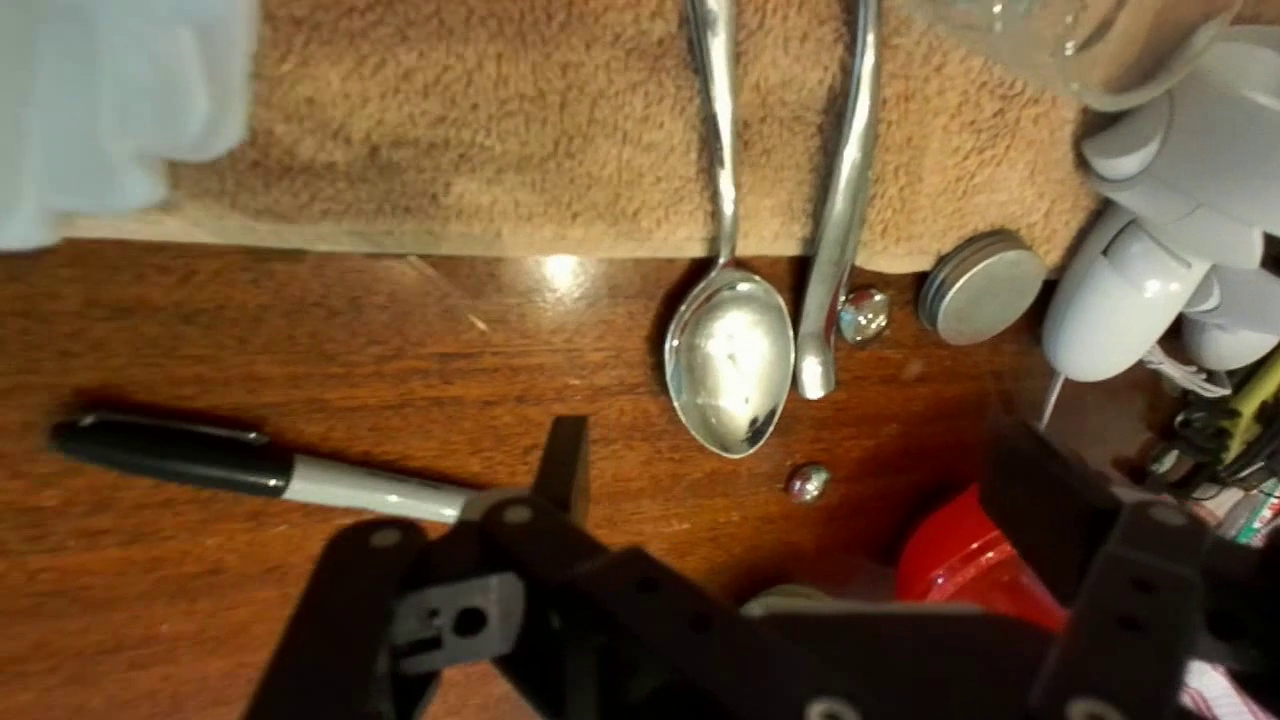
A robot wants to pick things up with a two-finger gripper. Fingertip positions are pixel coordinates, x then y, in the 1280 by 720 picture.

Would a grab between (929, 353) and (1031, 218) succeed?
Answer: Yes

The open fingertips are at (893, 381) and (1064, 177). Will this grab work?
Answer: No

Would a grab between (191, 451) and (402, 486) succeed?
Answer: No

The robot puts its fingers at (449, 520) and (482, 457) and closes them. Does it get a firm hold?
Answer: No

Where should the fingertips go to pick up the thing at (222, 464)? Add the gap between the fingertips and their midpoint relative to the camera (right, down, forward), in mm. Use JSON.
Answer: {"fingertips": [[272, 511], [314, 421]], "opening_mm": 34, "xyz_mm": [-96, 29, 200]}

